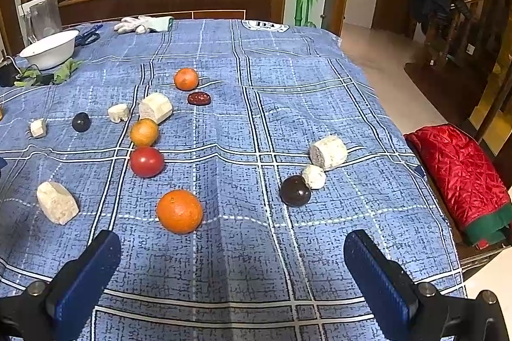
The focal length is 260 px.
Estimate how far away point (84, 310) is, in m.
0.065
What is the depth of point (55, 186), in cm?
20.0
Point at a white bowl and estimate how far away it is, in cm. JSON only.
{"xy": [54, 49], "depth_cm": 43.1}
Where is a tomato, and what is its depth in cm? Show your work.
Pixel: (147, 162)
Endpoints: (129, 162), (164, 162)
Apparent size = 164 - 129 = 35 px
Physical size: about 3.3 cm
Depth = focal length * physical size / apparent size = 260 * 3.3 / 35 = 24.5 cm
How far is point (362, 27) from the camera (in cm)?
366.1
